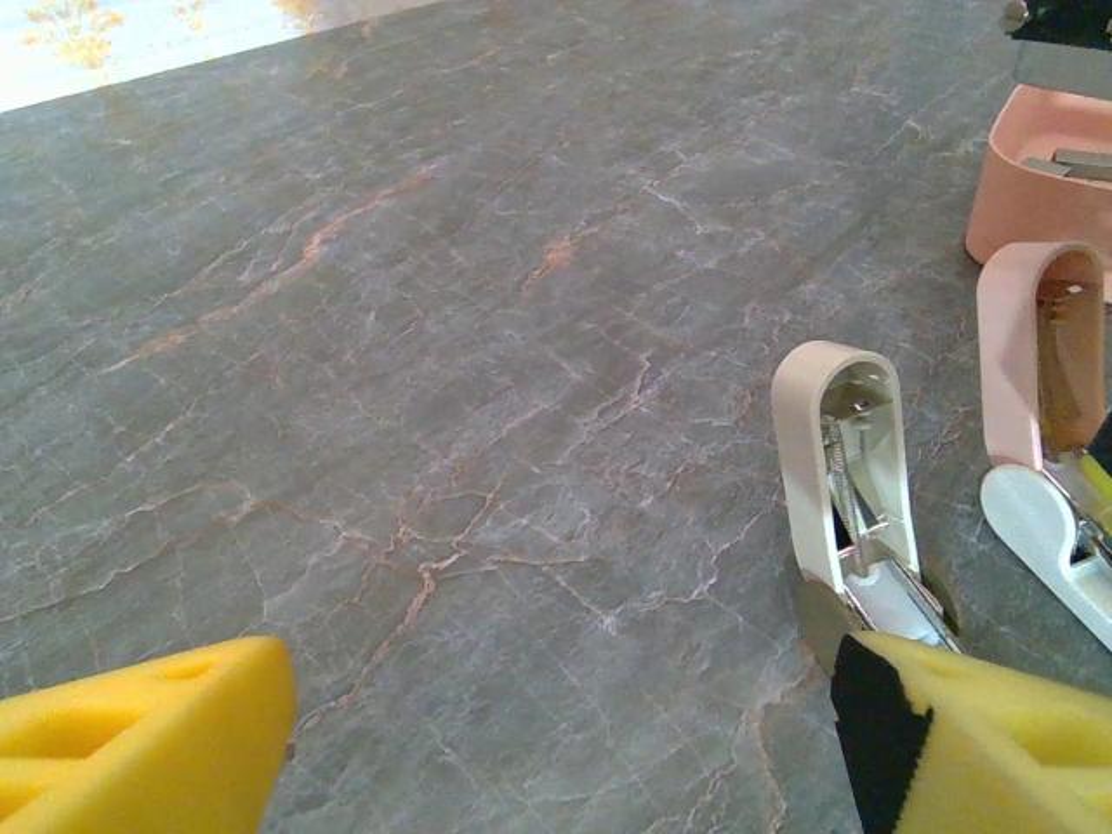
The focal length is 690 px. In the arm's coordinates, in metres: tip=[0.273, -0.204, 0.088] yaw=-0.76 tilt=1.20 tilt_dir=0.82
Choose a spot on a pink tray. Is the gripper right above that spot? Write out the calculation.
Pink tray: at (1025, 191)
Where the gripper would land: (577, 814)
Gap right in the image ≈ 0.156 m
Gap up in the image ≈ 0.174 m
Image right, in the arm's axes = (cos(yaw), sin(yaw)) = (cos(-0.76), sin(-0.76)) = (0.725, -0.689)
Image up, in the arm's axes = (-sin(yaw), cos(yaw)) = (0.689, 0.725)
Move = gap right × image right + gap up × image up = 0.156 × (0.725, -0.689) + 0.174 × (0.689, 0.725) = (0.233, 0.019) m
New position = tip + move = (0.273, -0.204) + (0.233, 0.019) = (0.506, -0.185) m
Distance to move = √(0.233² + 0.019²) = 0.234 m
Lined up (within 0.02 m)? 0.234 ≥ 0.02, so no
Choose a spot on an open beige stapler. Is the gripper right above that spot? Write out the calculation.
Open beige stapler: at (850, 504)
Where the gripper would land: (577, 814)
Gap right in the image ≈ 0.064 m
Gap up in the image ≈ 0.053 m
Image right, in the arm's axes = (cos(yaw), sin(yaw)) = (cos(-0.76), sin(-0.76)) = (0.725, -0.689)
Image up, in the arm's axes = (-sin(yaw), cos(yaw)) = (0.689, 0.725)
Move = gap right × image right + gap up × image up = 0.064 × (0.725, -0.689) + 0.053 × (0.689, 0.725) = (0.083, -0.006) m
New position = tip + move = (0.273, -0.204) + (0.083, -0.006) = (0.356, -0.210) m
Distance to move = √(0.083² + (-0.006)²) = 0.083 m
Lined up (within 0.02 m)? 0.083 ≥ 0.02, so no
